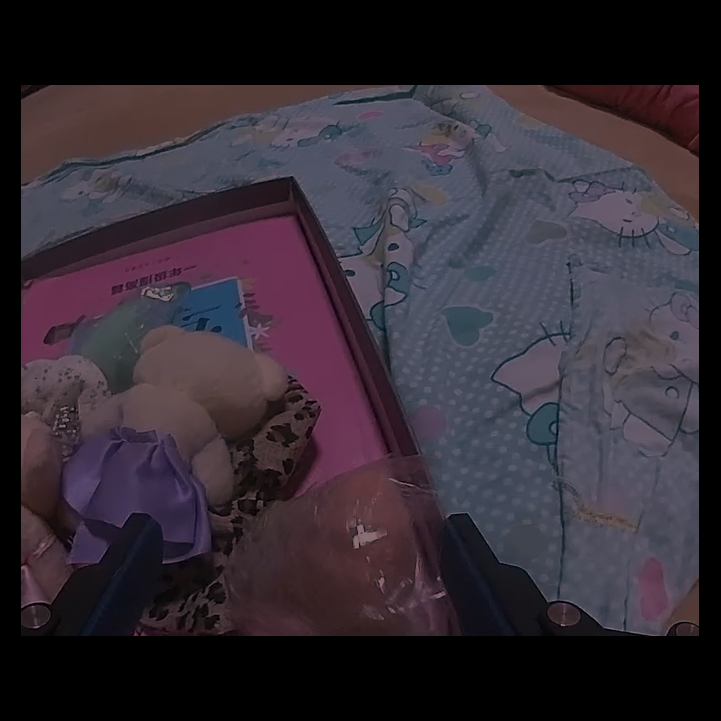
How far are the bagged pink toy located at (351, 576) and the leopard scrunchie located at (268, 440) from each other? About 6.7 cm.
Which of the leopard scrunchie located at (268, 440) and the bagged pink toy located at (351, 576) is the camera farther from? The leopard scrunchie.
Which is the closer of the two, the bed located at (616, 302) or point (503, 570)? Point (503, 570).
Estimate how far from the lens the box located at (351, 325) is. About 22.0 cm.
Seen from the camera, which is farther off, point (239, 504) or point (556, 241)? Point (556, 241).
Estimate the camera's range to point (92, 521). About 12.3 cm.
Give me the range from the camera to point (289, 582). About 11.6 cm.
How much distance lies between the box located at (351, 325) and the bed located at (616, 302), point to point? About 15.0 cm.
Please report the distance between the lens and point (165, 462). About 13.5 cm.
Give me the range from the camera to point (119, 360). About 18.2 cm.
